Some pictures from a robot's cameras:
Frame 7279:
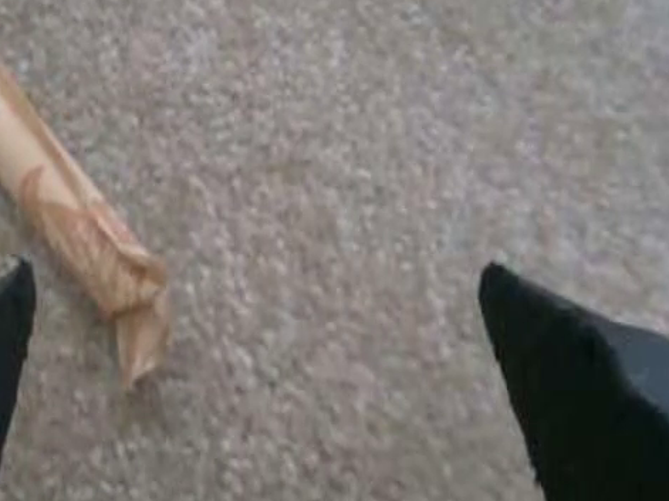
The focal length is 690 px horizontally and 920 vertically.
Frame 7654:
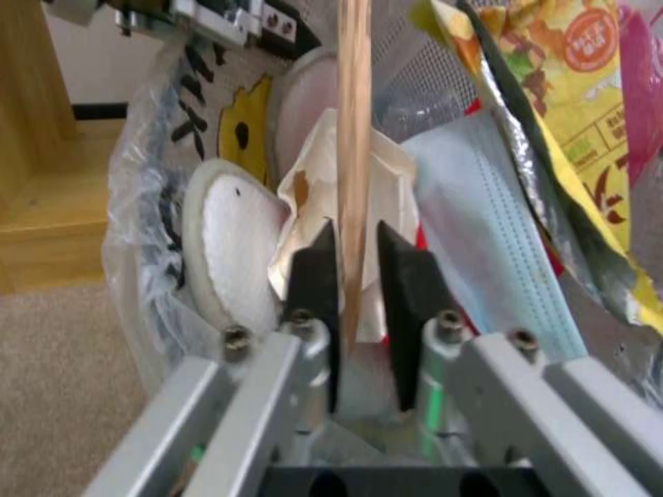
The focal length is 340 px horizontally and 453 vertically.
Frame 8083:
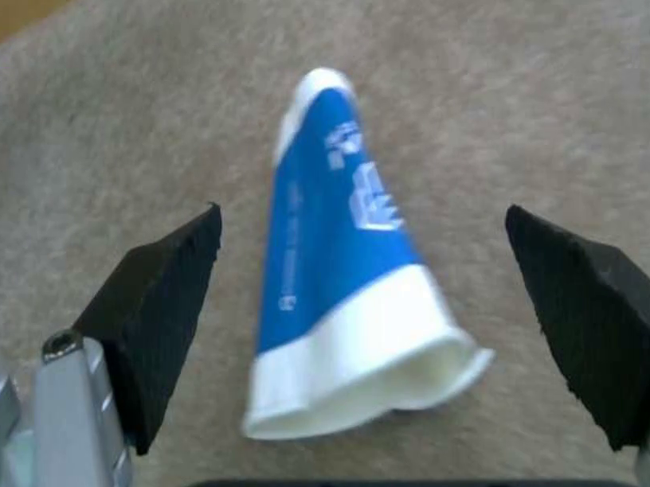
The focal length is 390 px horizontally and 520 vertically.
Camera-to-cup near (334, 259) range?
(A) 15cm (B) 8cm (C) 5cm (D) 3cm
A
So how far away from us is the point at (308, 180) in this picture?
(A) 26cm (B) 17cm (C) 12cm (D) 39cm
B
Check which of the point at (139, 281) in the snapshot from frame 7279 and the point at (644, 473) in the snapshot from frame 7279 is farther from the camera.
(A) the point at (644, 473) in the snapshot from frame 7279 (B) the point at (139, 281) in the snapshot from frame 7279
B
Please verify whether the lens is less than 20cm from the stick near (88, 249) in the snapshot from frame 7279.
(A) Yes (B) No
A
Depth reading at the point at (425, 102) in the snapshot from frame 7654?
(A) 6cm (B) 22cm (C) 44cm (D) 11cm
B
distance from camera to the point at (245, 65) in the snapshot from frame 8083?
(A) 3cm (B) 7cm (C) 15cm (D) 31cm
D
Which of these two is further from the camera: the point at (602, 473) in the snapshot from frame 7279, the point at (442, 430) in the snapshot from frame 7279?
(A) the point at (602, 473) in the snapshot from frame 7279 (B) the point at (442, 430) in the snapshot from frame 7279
B
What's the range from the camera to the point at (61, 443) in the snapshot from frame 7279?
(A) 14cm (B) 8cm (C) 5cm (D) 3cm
A
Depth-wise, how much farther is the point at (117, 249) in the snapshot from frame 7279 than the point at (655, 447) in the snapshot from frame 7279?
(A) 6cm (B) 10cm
A
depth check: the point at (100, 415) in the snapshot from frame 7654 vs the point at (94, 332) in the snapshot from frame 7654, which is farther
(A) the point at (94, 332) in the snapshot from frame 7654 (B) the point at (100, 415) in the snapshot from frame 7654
A
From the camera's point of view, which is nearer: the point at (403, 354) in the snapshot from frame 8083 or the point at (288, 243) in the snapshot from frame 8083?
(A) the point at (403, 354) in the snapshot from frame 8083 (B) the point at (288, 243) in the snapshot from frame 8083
A
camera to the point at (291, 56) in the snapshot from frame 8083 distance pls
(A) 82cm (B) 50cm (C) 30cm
C
